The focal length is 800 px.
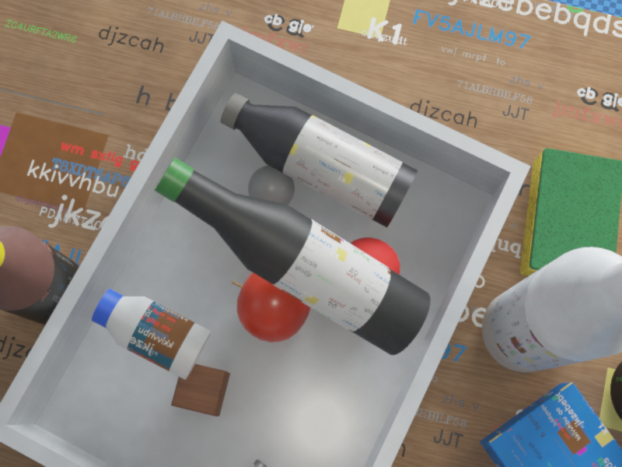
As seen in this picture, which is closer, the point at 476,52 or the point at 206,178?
the point at 206,178

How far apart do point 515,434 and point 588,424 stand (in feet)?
0.204

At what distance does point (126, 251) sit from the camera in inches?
28.52

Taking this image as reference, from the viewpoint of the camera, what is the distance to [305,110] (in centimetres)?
77.7

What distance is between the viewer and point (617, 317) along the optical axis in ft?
1.648

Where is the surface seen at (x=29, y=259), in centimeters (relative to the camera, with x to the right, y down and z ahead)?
(-21.0, 1.9, 59.9)

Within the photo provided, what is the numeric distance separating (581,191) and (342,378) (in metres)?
0.273

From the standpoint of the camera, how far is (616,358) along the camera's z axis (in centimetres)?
72.9

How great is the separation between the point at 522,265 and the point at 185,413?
33.2cm

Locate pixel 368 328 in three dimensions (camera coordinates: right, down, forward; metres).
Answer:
(0.045, 0.075, 0.633)

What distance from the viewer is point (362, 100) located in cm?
70.3

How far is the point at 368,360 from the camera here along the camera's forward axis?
28.51 inches

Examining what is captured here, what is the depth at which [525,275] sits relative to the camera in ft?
2.438

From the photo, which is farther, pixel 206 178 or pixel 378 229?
pixel 378 229

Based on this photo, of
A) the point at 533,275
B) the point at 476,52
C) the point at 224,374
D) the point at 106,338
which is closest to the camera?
the point at 533,275

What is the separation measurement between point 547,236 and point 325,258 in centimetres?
22.3

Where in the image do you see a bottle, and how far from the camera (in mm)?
(305, 260), 611 mm

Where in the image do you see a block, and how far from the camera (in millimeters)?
(201, 390), 680 millimeters

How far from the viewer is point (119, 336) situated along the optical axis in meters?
0.647
